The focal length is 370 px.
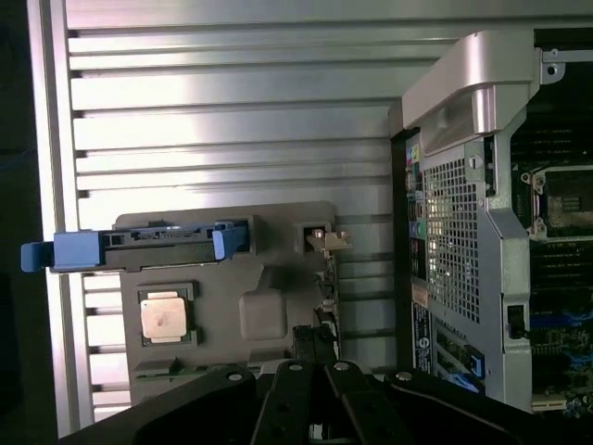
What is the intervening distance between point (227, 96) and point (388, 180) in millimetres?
184

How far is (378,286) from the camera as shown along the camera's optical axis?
1.242 ft

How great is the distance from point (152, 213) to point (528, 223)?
37.5 cm

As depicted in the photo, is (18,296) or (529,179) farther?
(18,296)

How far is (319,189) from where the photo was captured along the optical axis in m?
0.373

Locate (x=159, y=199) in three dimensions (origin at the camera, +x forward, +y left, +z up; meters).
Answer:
(0.368, 0.137, 0.027)

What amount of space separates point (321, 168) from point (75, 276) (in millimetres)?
272

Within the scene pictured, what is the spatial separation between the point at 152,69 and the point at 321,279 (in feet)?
0.875

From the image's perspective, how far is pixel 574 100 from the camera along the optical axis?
327 millimetres

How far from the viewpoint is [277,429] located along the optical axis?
7.5 cm

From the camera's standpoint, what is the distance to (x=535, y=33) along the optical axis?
0.204 metres

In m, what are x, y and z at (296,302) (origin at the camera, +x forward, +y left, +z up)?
(0.370, 0.000, -0.077)

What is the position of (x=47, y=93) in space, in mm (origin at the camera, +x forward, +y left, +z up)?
(360, 248, 133)

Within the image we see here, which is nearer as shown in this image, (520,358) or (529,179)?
(520,358)

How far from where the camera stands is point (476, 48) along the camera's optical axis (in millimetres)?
206

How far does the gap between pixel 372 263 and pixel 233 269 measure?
5.56 inches

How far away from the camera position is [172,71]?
36.4 cm

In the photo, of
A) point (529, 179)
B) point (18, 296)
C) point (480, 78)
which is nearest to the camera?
point (480, 78)

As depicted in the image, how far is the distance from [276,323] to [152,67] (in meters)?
0.290

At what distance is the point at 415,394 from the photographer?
0.094 meters

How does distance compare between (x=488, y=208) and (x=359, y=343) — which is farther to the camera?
(x=359, y=343)

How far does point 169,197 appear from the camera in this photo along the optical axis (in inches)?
14.49

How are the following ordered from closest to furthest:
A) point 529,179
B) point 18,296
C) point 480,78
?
point 480,78
point 529,179
point 18,296
